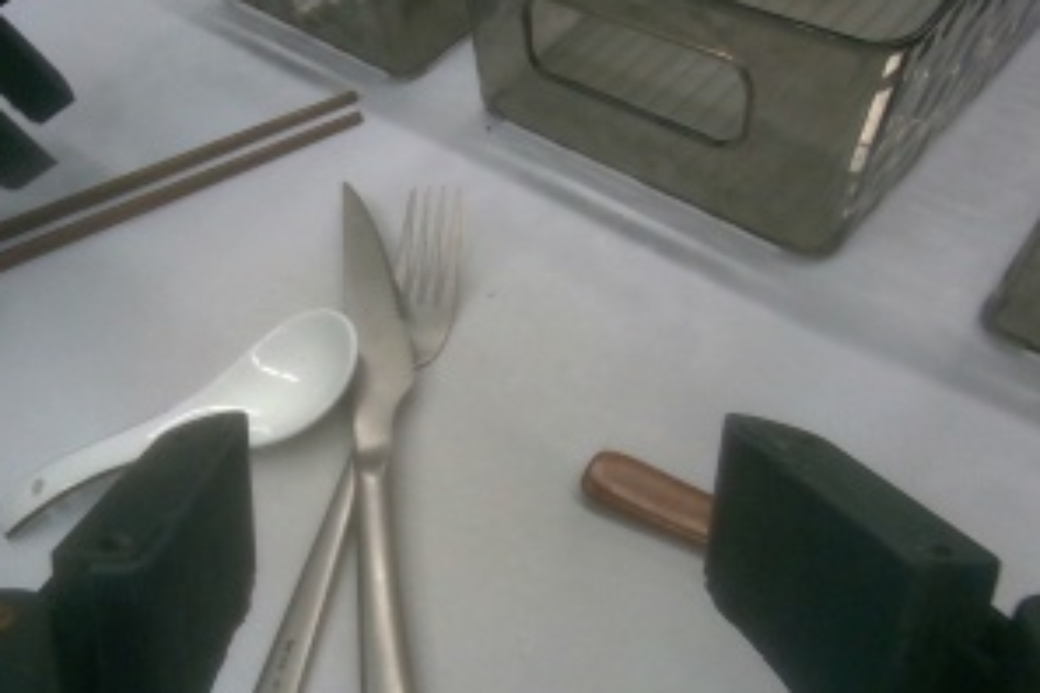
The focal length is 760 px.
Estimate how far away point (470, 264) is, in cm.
27.3
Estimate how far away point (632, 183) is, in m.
0.276
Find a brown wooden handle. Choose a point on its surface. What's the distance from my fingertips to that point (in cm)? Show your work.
Where the fingertips would meet: at (472, 455), depth ≈ 11.2 cm
Brown wooden handle: at (642, 498), depth ≈ 20.7 cm
Ahead = object depth - fingertip depth = 20.7 - 11.2 = 9.5 cm
Right of the fingertips ≈ 5.4 cm
Down from the fingertips ≈ 1.7 cm
Total distance = √(ahead² + right² + down²) = √(9.5² + 5.4² + 1.7²) = 11.1 cm
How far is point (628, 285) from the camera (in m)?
0.254
